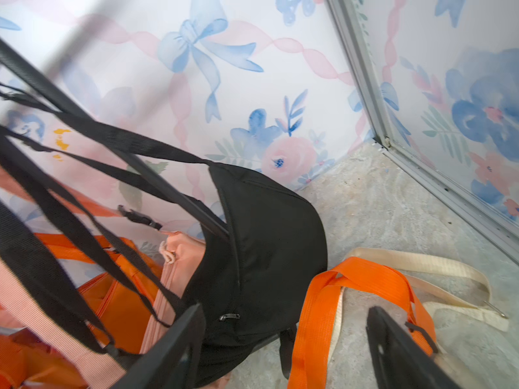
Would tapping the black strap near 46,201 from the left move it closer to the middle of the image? yes
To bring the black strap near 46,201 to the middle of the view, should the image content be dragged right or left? right
